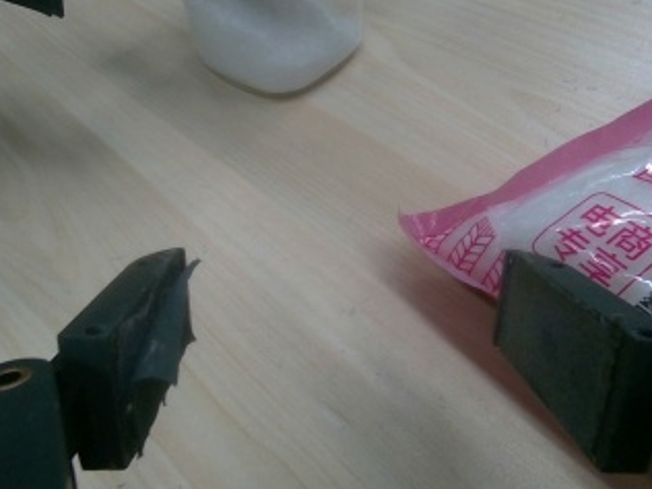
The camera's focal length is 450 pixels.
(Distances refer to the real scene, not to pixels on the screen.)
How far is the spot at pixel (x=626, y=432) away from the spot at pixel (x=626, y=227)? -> 6.1 centimeters
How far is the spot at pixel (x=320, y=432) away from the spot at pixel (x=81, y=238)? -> 11.8 centimeters
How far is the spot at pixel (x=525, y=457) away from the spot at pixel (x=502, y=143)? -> 12.1 centimeters
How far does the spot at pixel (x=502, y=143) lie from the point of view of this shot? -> 19.0 centimeters
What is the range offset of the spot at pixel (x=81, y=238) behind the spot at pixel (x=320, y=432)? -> 4.0 centimeters
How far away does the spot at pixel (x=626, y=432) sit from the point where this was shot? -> 7.1 centimeters
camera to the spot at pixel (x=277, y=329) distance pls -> 14.8 centimeters
